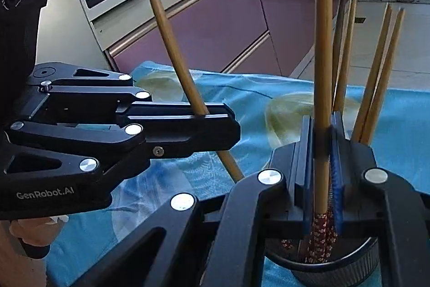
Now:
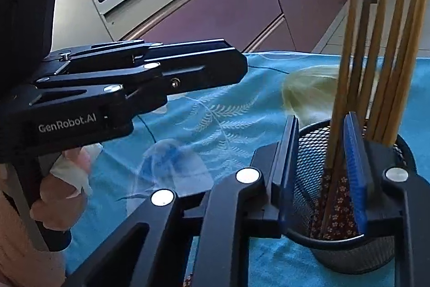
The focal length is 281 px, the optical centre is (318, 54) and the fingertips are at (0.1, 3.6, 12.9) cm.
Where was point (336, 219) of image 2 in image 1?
[315, 243]
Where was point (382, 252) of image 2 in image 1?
[360, 269]
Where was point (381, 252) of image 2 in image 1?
[359, 269]
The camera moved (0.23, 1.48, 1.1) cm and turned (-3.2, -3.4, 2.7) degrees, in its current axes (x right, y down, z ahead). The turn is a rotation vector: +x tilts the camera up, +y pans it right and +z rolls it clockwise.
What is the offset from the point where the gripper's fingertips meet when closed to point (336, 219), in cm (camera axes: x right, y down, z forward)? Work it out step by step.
Same point in image 1: (315, 243)
Lens distortion: too large to triangulate
Depth by eye: about 16.4 cm
Right of the camera: about 1.2 cm
Down from the camera: about 11.0 cm
From the fingertips = (right, down, depth) - fingertips = (1.2, 11.0, 16.4) - (0.1, 3.6, 12.9) = (1.1, 7.4, 3.5) cm
Would the fingertips close on that exact spot? no
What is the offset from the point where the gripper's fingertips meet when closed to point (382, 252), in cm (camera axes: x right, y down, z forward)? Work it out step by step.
Same point in image 1: (360, 269)
Lens distortion: too large to triangulate
Depth by eye: about 14.8 cm
Right of the camera: about 4.2 cm
Down from the camera: about 13.1 cm
From the fingertips = (right, down, depth) - fingertips = (4.2, 13.1, 14.8) - (0.1, 3.6, 12.9) = (4.1, 9.5, 1.9) cm
Would the fingertips close on that exact spot? no
